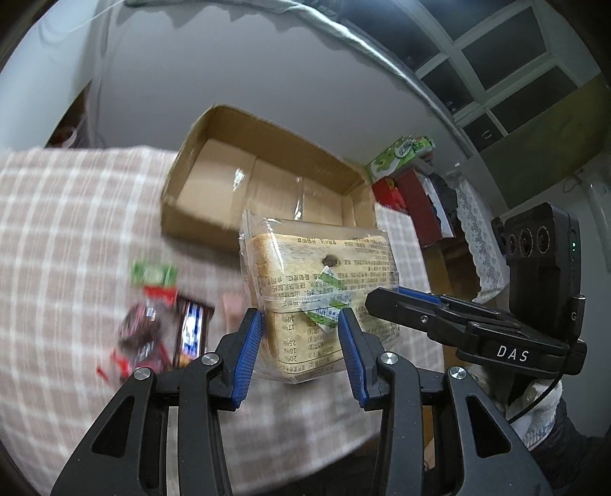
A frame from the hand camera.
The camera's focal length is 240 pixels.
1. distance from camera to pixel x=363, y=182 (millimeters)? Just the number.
351
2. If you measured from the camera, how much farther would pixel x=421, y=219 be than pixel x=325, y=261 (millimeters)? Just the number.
703
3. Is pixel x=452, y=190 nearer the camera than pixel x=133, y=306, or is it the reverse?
pixel x=133, y=306
